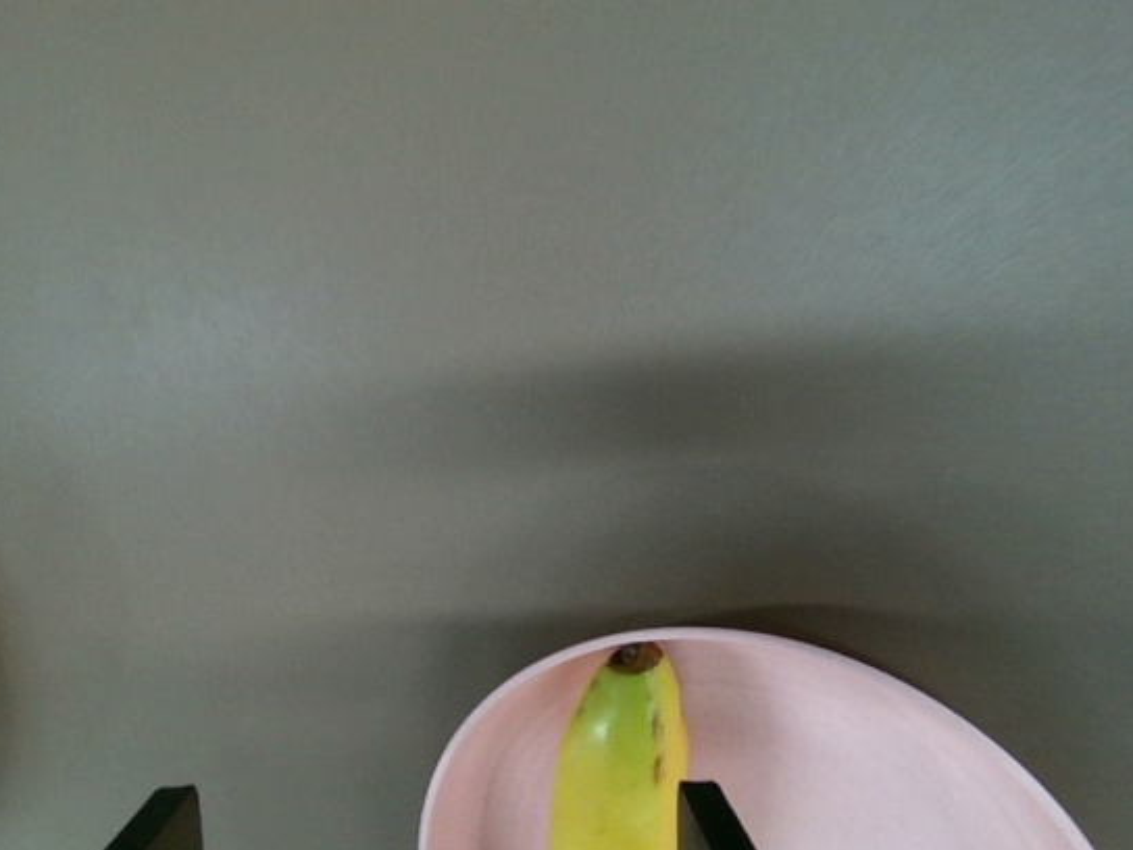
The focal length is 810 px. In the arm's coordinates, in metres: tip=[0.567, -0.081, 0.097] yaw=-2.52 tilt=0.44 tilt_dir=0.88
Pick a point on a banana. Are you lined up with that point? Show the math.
Banana: pixel (623, 744)
Going straight down, the gripper lands at: (561, 655)
Gap right in the picture ~ 0.023 m
Gap up in the picture ~ -0.015 m
Picture right, in the arm's axes = (cos(yaw), sin(yaw)) = (cos(-2.52), sin(-2.52)) = (-0.813, -0.582)
Picture up, in the arm's axes = (-sin(yaw), cos(yaw)) = (0.582, -0.813)
Move = gap right * picture right + gap up * picture up = 0.023 * (-0.813, -0.582) + (-0.015) * (0.582, -0.813) = (-0.027, -0.001) m
Target = tip + move = (0.567, -0.081) + (-0.027, -0.001) = (0.540, -0.082) m
Length of the move = sqrt((-0.027)**2 + (-0.001)**2) = 0.027 m
Lined up (within 0.02 m)? 0.027 >= 0.02, so no
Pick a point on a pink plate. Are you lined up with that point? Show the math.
Pink plate: pixel (859, 782)
Going straight down, the gripper lands at: (561, 655)
Gap right in the picture ~ 0.082 m
Gap up in the picture ~ -0.034 m
Picture right, in the arm's axes = (cos(yaw), sin(yaw)) = (cos(-2.52), sin(-2.52)) = (-0.813, -0.582)
Picture up, in the arm's axes = (-sin(yaw), cos(yaw)) = (0.582, -0.813)
Move = gap right * picture right + gap up * picture up = 0.082 * (-0.813, -0.582) + (-0.034) * (0.582, -0.813) = (-0.086, -0.020) m
Target = tip + move = (0.567, -0.081) + (-0.086, -0.020) = (0.481, -0.101) m
Length of the move = sqrt((-0.086)**2 + (-0.020)**2) = 0.088 m
Lined up (within 0.02 m)? 0.088 >= 0.02, so no
